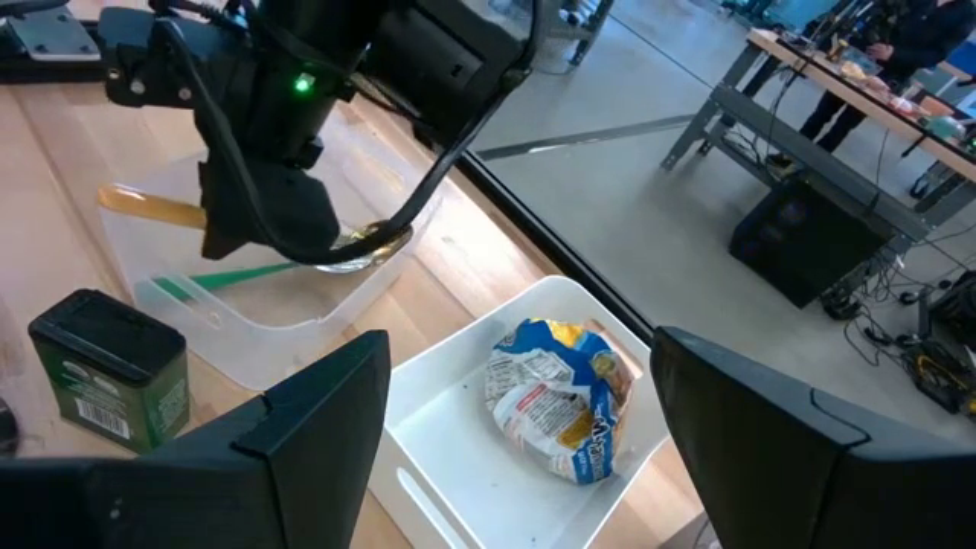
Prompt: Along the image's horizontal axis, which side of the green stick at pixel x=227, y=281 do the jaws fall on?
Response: right

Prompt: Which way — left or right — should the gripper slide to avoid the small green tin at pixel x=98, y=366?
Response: right

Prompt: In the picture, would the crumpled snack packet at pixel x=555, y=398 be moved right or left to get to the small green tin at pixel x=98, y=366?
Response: left

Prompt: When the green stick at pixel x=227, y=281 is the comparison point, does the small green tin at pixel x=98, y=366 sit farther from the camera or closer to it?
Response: closer

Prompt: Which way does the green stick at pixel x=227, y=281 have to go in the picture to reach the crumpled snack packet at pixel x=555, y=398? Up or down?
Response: down

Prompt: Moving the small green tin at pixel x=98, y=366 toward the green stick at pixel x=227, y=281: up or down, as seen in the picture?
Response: up

